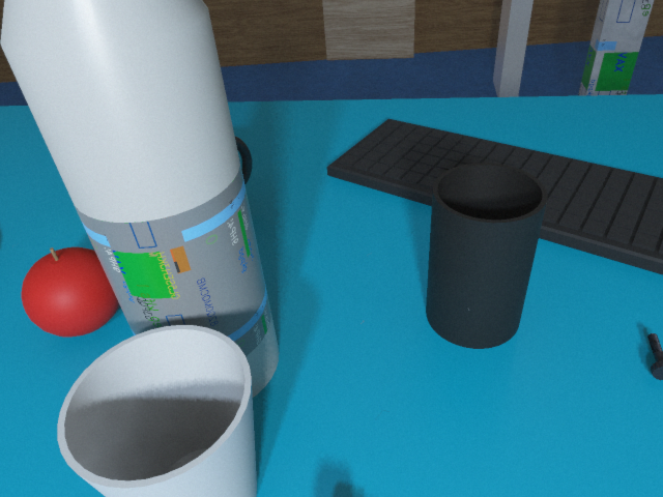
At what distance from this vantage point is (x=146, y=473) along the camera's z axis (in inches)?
11.48

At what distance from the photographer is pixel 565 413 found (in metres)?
0.323

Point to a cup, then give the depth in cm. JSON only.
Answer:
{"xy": [164, 417], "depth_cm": 29.6}

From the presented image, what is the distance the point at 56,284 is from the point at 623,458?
37.8cm

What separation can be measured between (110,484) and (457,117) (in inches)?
22.48

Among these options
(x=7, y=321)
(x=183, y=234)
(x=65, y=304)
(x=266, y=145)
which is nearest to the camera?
(x=183, y=234)

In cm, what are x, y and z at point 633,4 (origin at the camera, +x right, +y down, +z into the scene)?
(107.0, -86.4, 184.7)

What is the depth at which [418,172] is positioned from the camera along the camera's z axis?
52.7cm

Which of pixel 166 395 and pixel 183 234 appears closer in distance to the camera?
pixel 183 234

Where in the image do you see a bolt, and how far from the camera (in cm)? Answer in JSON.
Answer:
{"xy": [657, 355], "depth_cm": 34.0}

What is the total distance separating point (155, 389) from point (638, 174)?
0.463m

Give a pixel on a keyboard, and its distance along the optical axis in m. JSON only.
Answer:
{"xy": [575, 187], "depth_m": 0.483}

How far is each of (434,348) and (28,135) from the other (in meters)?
0.631

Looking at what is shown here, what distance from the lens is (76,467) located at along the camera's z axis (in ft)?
0.701

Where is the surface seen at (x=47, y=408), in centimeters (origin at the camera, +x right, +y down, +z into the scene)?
(-19.3, 10.9, 35.4)

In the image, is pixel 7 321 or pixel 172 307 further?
pixel 7 321

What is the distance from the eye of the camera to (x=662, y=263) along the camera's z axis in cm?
40.3

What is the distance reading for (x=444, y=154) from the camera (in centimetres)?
55.1

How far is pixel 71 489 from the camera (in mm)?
308

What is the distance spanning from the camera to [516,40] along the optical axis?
2.497 m

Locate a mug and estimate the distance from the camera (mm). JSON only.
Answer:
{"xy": [482, 252], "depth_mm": 313}
